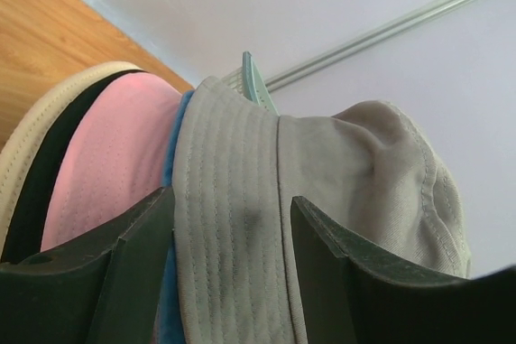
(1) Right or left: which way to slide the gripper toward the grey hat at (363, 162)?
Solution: right
